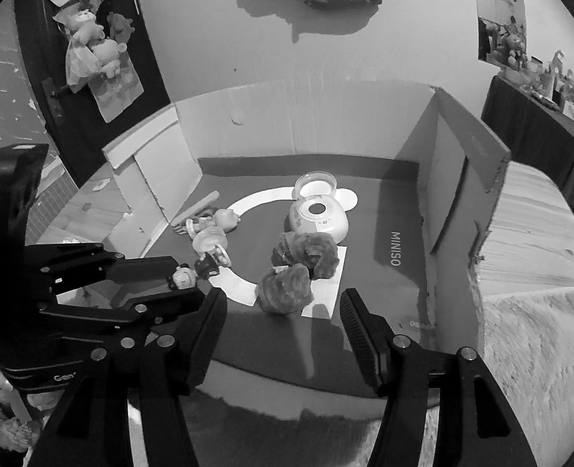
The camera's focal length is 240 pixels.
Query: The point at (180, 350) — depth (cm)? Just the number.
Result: 6.9
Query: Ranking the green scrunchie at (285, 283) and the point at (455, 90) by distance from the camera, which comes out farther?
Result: point at (455, 90)
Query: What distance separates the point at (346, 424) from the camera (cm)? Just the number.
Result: 10.4
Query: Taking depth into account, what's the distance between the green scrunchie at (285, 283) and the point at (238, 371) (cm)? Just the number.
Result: 6.5
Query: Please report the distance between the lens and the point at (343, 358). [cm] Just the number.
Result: 12.7
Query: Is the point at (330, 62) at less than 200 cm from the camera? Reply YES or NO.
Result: YES
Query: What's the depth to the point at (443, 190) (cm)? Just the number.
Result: 15.8
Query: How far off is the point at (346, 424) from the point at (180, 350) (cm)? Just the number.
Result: 10.5
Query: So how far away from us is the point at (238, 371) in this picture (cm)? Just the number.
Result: 13.3
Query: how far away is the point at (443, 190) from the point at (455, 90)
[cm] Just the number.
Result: 112.3
